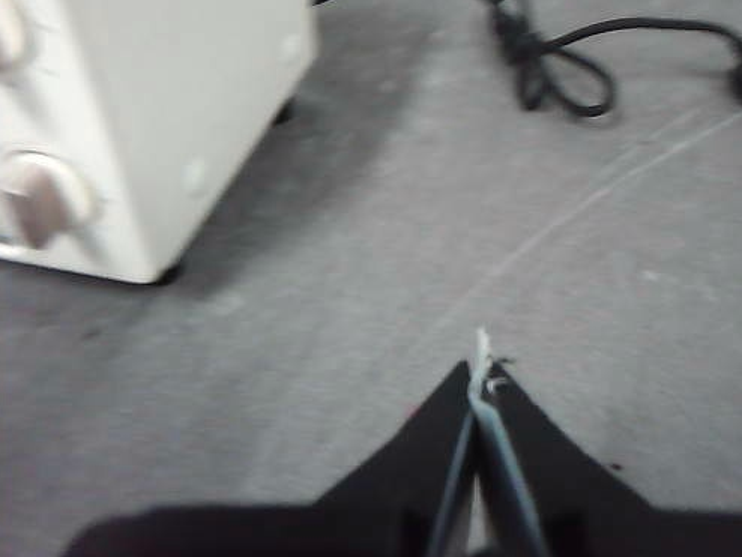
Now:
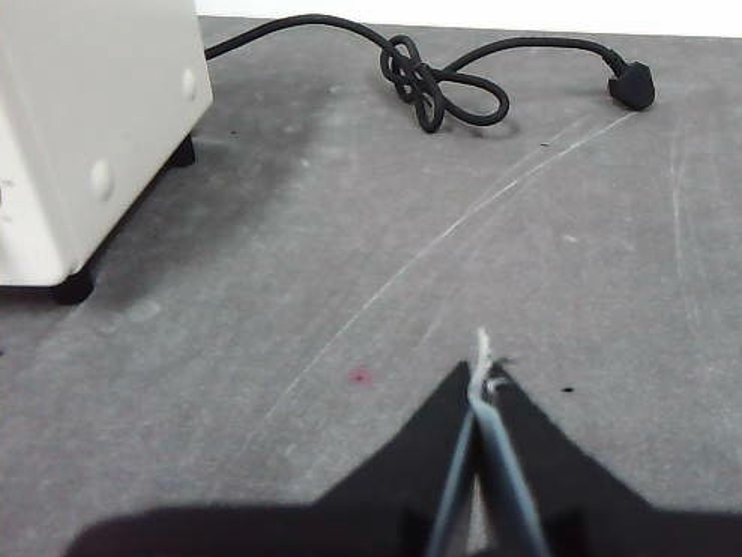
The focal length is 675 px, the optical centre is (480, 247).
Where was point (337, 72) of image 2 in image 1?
[440, 14]
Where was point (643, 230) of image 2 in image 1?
[729, 276]
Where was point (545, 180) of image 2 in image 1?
[637, 193]
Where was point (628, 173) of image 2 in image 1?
[727, 195]
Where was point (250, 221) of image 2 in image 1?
[333, 205]
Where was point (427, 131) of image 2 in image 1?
[525, 107]
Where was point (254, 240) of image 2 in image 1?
[335, 231]
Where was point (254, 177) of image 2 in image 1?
[343, 148]
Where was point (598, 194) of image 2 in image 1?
[690, 219]
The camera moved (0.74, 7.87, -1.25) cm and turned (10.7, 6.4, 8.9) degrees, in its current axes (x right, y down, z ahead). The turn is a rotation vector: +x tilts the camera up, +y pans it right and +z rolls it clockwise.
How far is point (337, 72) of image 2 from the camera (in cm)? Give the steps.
Match in image 1: (440, 14)
Lens distortion: small
With the camera's turn undone = (440, 14) rotated by (-10.7, -6.4, -8.9) degrees = (342, 160)
Disparity in y = 160 − 72 = 88 px
Pixels from centre = 160 − 247 = -87 px
Depth = (focal length × move down − pixels from centre × move ahead) / disparity = (675 × 7.87 − (-87) × (-1.25)) / 88 = (5312.25 − 108.75) / 88 = 5203.5 / 88 = 59.1 cm
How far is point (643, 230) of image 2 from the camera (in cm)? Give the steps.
Match in image 1: (729, 276)
Lens distortion: small
With the camera's turn undone = (729, 276) rotated by (-10.7, -6.4, -8.9) degrees = (662, 368)
Disparity in y = 368 − 230 = 138 px
Pixels from centre = 368 − 247 = 121 px
Depth = (focal length × move down − pixels from centre × move ahead) / disparity = (675 × 7.87 − 121 × (-1.25)) / 138 = (5312.25 − (-151.25)) / 138 = 5463.5 / 138 = 39.6 cm
